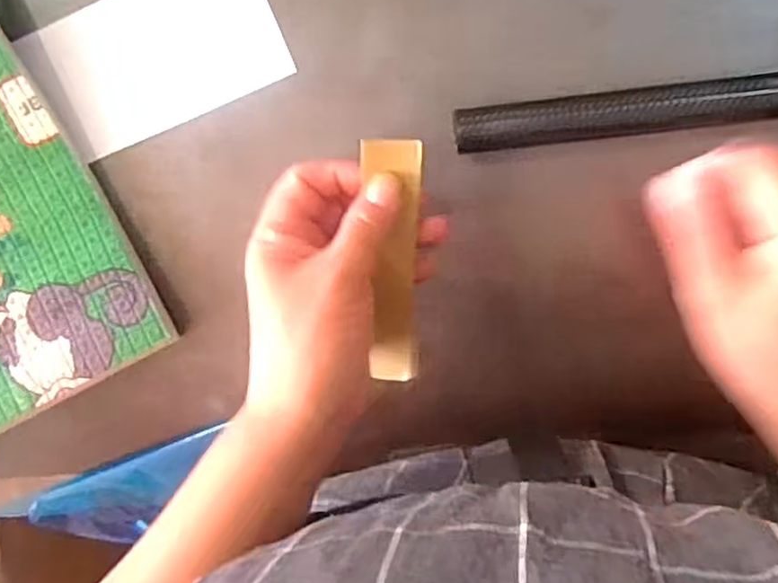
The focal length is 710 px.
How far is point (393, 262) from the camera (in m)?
0.342
